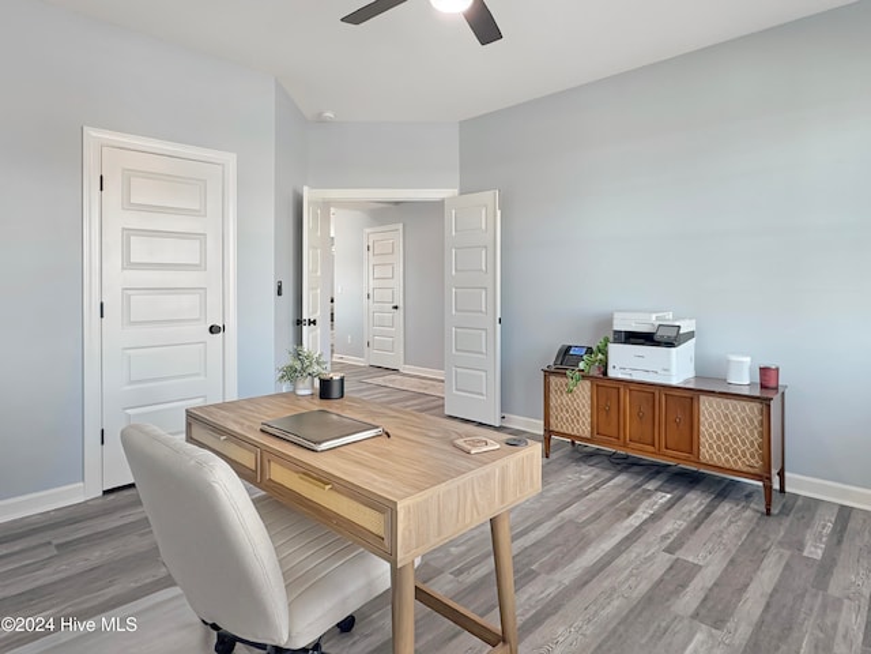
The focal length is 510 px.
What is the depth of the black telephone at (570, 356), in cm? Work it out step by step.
Opposite edges: (552, 364), (592, 348)
True span parallel to the image plane ≈ 32.3 cm
Span in the image = √((592 − 552)² + (364 − 348)²) = 43 px
Depth = focal length × true span ÷ span in the image = 510 × 32.3 ÷ 43 = 383.1 cm
